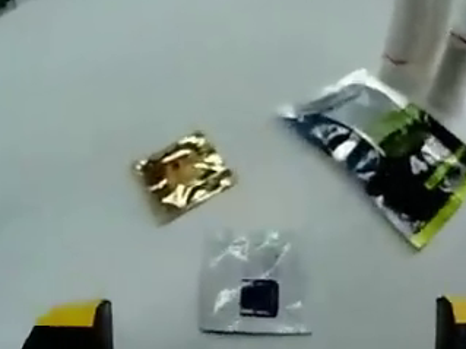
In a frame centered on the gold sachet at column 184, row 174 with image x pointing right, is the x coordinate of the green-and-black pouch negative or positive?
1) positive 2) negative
1)
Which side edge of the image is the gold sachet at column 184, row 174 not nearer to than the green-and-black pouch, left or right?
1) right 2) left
1)
